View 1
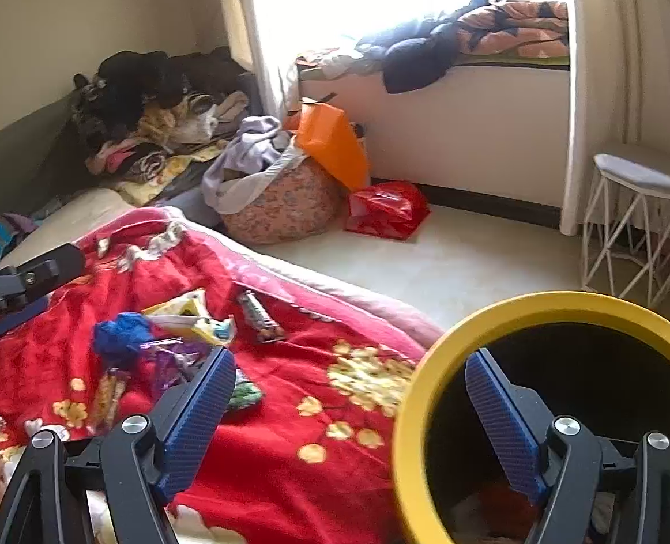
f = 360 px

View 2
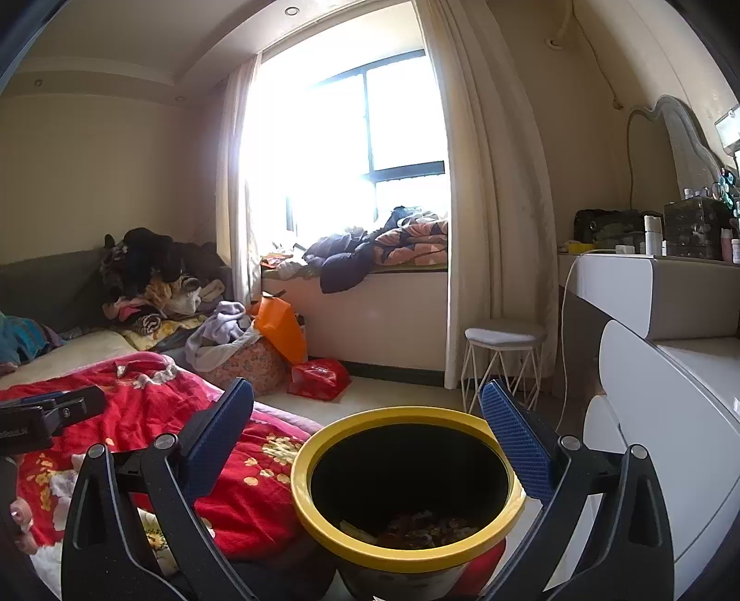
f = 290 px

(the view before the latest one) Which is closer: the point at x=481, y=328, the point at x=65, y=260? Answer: the point at x=65, y=260
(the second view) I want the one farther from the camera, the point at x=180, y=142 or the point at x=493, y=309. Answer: the point at x=180, y=142
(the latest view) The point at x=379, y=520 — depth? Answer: ~35.5 cm
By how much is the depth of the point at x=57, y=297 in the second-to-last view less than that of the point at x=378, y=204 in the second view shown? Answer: 174.1 cm
